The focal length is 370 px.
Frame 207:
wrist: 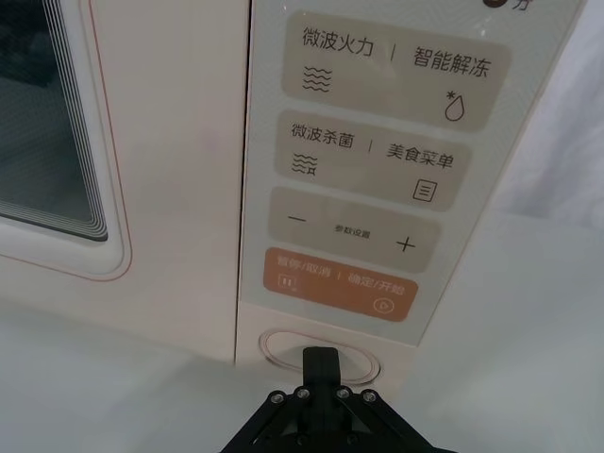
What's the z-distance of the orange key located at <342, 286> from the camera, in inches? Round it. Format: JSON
{"result_in": 6}
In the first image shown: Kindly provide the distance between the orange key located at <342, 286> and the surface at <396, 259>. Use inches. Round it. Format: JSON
{"result_in": 1}
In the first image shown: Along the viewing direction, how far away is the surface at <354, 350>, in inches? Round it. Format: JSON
{"result_in": 6}
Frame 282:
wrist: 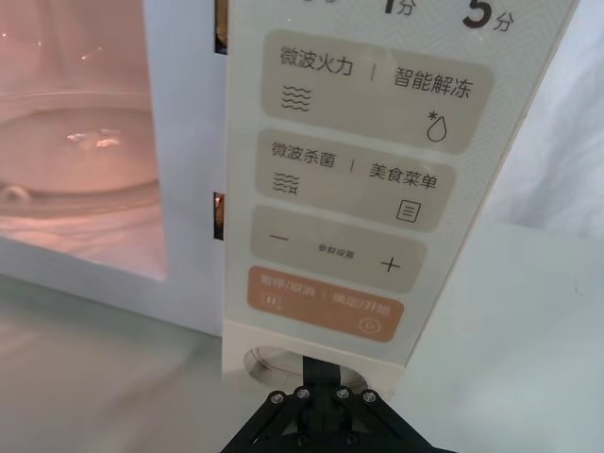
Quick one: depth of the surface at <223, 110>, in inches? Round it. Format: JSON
{"result_in": 4}
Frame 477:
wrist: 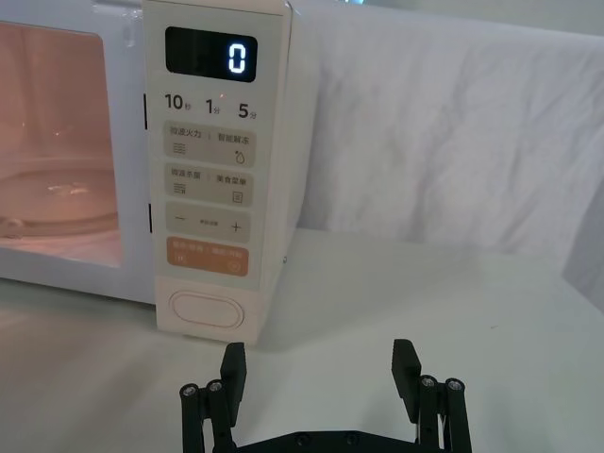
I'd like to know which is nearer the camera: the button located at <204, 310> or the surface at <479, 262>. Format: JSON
{"result": "button located at <204, 310>"}
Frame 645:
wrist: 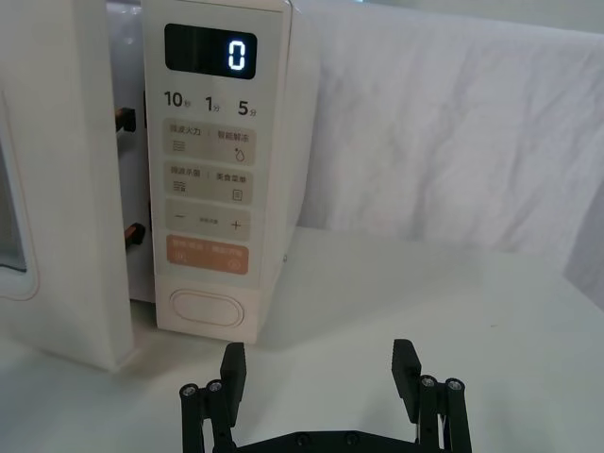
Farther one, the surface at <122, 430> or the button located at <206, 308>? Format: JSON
{"result": "button located at <206, 308>"}
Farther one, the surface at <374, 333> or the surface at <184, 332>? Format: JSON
{"result": "surface at <374, 333>"}
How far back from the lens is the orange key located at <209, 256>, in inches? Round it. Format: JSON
{"result_in": 10}
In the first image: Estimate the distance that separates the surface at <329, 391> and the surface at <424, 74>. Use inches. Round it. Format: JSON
{"result_in": 5}
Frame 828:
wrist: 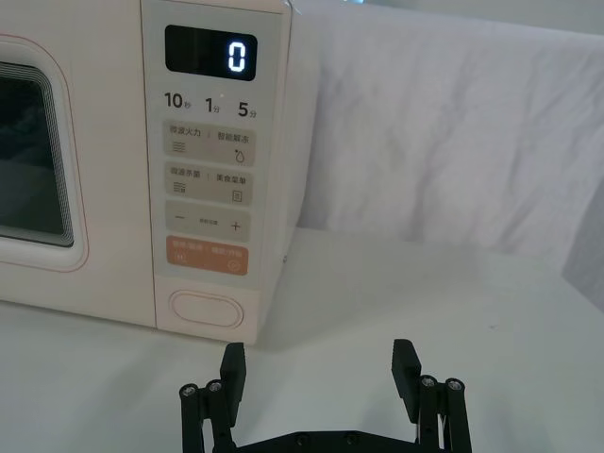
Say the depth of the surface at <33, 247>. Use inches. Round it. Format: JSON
{"result_in": 11}
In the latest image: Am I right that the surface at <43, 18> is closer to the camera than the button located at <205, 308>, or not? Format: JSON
{"result": true}
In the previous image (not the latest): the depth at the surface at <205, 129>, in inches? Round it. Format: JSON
{"result_in": 9}
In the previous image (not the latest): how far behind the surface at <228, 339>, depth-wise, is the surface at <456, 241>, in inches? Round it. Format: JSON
{"result_in": 12}
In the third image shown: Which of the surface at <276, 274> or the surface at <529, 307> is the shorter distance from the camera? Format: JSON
{"result": "surface at <276, 274>"}
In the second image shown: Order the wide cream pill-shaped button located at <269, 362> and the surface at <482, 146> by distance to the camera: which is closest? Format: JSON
{"result": "surface at <482, 146>"}
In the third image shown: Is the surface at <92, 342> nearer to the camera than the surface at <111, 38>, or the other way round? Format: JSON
{"result": "surface at <111, 38>"}
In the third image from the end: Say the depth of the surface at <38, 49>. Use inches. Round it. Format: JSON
{"result_in": 19}
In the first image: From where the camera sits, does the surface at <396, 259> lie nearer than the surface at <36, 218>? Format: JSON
{"result": true}
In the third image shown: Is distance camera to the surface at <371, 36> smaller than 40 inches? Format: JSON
{"result": true}
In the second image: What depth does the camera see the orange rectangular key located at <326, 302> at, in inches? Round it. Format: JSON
{"result_in": 5}
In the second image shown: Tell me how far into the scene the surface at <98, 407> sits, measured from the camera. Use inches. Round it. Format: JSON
{"result_in": 7}
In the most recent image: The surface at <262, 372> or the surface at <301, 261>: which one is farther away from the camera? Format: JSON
{"result": "surface at <301, 261>"}
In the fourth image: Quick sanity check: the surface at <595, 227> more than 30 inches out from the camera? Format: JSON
{"result": false}
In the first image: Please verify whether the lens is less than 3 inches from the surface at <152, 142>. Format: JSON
{"result": false}
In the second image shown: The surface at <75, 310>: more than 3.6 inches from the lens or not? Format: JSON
{"result": true}
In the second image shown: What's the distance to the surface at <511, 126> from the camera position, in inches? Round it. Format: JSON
{"result_in": 4}
